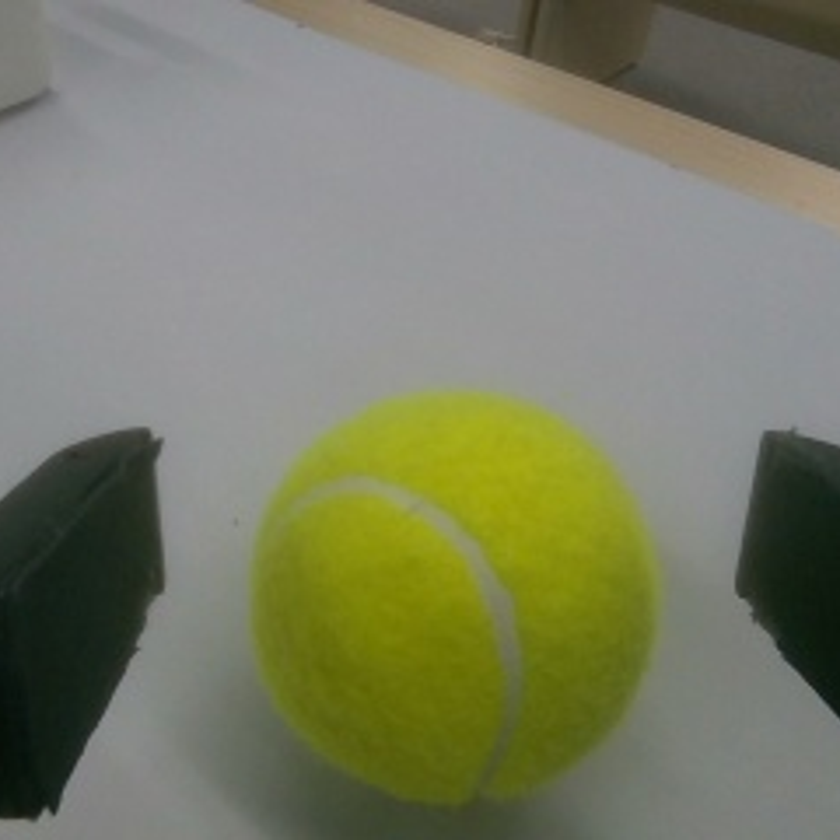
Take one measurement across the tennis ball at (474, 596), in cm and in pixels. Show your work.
Physical size: about 6.1 cm
Edge pixels: (253, 596), (656, 596)
Apparent size = 656 - 253 = 403 px
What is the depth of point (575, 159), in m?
0.299
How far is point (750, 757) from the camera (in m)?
0.147
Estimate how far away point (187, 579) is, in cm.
16.6
